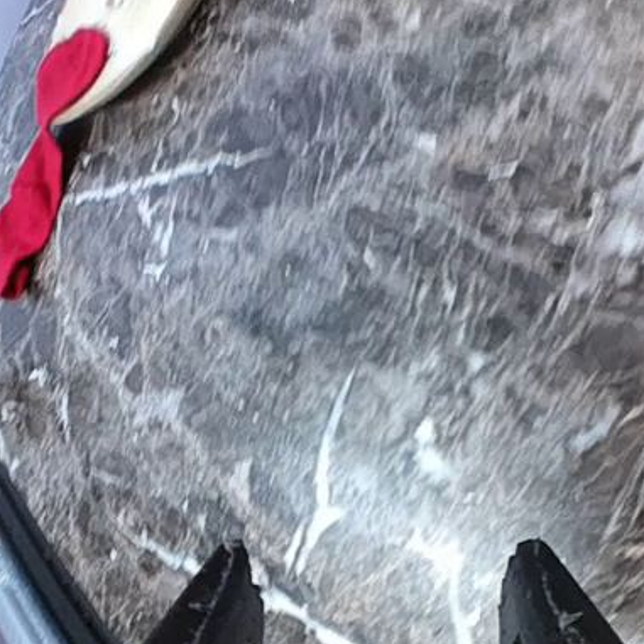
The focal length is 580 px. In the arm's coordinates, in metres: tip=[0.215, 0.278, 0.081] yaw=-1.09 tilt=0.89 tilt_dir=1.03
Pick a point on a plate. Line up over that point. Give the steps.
Plate: pixel (141, 4)
Where the gripper would land: (543, 514)
Error right in the image ≈ -0.211 m
Error up in the image ≈ 0.269 m
Image right, in the arm's axes = (cos(yaw), sin(yaw)) = (cos(-1.09), sin(-1.09)) = (0.462, -0.887)
Image up, in the arm's axes = (-sin(yaw), cos(yaw)) = (0.887, 0.462)
Move = error right * image right + error up * image up = -0.211 * (0.462, -0.887) + 0.269 * (0.887, 0.462) = (0.141, 0.311) m
Target = tip + move = (0.215, 0.278) + (0.141, 0.311) = (0.356, 0.589) m
Length of the move = sqrt(0.141^2 + 0.311^2) = 0.341 m
Already lined up (within 0.02 m)? 0.341 >= 0.02, so no
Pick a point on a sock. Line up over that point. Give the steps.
Sock: pixel (73, 65)
Where the gripper would land: (543, 514)
Error right in the image ≈ -0.271 m
Error up in the image ≈ 0.250 m
Image right, in the arm's axes = (cos(yaw), sin(yaw)) = (cos(-1.09), sin(-1.09)) = (0.462, -0.887)
Image up, in the arm's axes = (-sin(yaw), cos(yaw)) = (0.887, 0.462)
Move = error right * image right + error up * image up = -0.271 * (0.462, -0.887) + 0.250 * (0.887, 0.462) = (0.097, 0.356) m
Target = tip + move = (0.215, 0.278) + (0.097, 0.356) = (0.312, 0.634) m
Length of the move = sqrt(0.097^2 + 0.356^2) = 0.369 m
Already lined up (within 0.02 m)? 0.369 >= 0.02, so no
